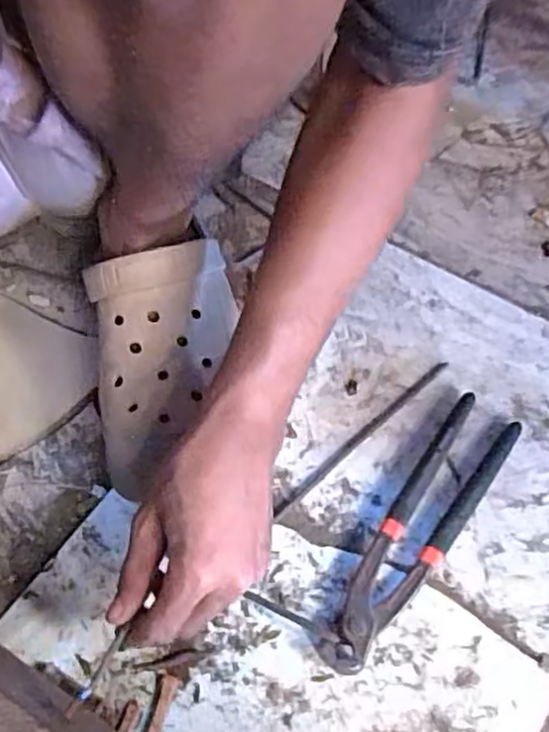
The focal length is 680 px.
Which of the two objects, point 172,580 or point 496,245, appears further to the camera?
point 496,245

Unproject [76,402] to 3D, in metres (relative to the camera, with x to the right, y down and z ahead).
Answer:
(-0.155, 0.030, 0.509)

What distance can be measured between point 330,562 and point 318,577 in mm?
14

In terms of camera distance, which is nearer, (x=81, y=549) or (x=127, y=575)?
(x=127, y=575)

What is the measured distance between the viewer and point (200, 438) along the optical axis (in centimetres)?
35.5

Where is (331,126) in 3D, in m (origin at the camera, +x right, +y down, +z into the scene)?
(0.028, -0.126, 0.388)

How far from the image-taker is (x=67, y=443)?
1.600 feet

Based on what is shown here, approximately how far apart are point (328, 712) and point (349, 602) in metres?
0.067

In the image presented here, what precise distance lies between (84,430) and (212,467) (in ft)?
0.602

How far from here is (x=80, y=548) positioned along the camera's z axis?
17.25 inches

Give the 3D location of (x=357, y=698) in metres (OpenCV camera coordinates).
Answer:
(0.050, 0.207, 0.406)

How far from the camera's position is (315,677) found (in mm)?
411

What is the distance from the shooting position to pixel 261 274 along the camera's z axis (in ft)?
1.302

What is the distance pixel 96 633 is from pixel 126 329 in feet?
0.657

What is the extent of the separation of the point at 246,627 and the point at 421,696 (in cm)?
11.5

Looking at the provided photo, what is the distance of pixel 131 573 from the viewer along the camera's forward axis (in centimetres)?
35.1

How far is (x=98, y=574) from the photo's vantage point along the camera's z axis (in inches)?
16.88

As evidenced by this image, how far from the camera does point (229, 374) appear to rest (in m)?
0.376

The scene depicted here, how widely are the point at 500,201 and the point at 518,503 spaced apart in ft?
0.996

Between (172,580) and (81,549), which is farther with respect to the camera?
(81,549)

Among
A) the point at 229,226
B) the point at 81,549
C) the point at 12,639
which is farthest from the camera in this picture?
the point at 229,226

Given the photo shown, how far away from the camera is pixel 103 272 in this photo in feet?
1.456

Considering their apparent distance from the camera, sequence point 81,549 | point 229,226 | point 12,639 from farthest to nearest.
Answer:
1. point 229,226
2. point 81,549
3. point 12,639
